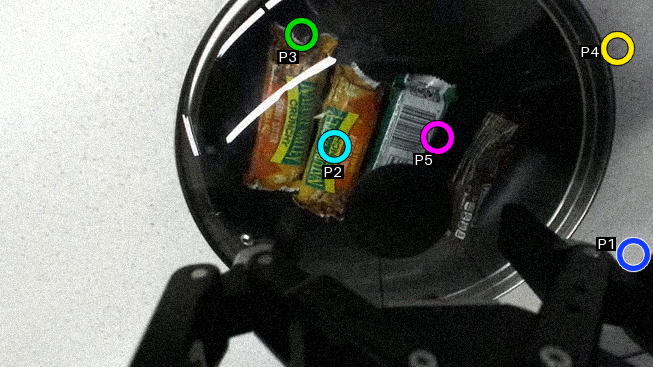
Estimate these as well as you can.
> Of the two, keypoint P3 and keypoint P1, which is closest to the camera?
keypoint P3
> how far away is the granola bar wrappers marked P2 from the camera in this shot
approx. 27 cm
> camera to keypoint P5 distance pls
approx. 30 cm
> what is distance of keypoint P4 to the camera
approx. 27 cm
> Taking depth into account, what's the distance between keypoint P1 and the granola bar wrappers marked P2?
approx. 30 cm
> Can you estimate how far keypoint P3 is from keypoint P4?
approx. 23 cm
